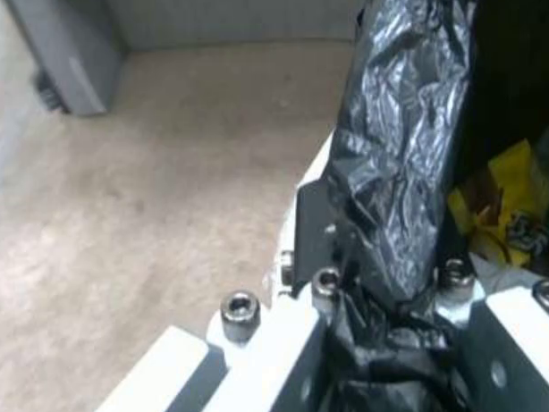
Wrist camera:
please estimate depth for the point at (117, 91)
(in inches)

~28.7 in.

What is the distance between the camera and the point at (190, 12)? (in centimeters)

~71.8 cm.

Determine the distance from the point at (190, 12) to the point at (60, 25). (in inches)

~7.8 in.

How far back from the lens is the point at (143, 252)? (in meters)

~0.565 m.

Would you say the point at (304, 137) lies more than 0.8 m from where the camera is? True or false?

False.

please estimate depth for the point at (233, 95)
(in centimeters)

~68.7 cm.

